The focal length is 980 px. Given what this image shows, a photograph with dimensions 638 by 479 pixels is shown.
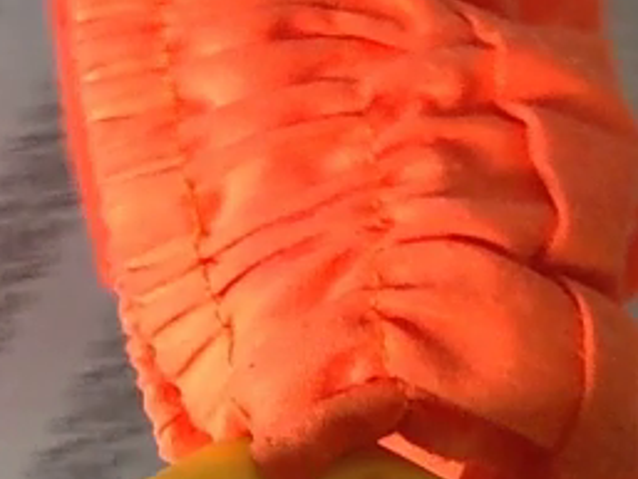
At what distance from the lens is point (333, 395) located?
0.294 feet

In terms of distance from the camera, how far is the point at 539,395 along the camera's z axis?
0.095 metres

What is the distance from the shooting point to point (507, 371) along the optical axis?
0.305 feet

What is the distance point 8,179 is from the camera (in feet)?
2.204

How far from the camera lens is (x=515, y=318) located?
95 mm

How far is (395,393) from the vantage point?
3.55 inches

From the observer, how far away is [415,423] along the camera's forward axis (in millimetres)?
92

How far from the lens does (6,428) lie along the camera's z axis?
0.682m

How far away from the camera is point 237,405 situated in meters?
0.092

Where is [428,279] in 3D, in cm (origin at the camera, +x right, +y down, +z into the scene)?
(1.1, 0.4, 9.7)

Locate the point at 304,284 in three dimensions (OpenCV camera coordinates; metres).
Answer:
(-0.002, 0.004, 0.099)

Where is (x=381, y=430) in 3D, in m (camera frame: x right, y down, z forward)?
(0.005, 0.017, 0.090)
